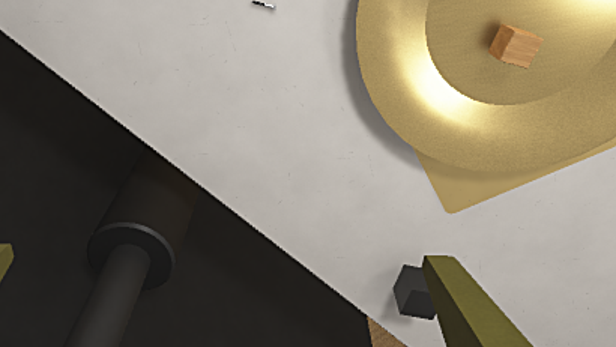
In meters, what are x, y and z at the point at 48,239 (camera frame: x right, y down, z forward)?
(-0.299, 0.076, 0.510)

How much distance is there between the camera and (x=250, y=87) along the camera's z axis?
0.39 m

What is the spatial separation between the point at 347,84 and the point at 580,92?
19.2cm

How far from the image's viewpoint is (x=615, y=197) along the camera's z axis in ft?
1.50

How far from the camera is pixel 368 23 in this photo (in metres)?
0.34

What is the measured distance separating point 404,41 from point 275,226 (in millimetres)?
218

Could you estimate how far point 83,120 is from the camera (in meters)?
0.68

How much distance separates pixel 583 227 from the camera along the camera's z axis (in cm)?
47.6

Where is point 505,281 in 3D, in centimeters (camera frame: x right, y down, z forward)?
(20.9, 11.4, 51.1)

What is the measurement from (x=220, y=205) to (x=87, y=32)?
0.51m

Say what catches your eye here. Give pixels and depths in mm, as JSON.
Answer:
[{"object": "cube", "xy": [514, 45], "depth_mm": 347}]

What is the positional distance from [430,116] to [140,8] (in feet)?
0.84

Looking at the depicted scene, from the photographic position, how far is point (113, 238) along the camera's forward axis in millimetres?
439

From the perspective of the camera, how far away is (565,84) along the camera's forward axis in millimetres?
390

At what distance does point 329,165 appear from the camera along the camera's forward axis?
0.43 m
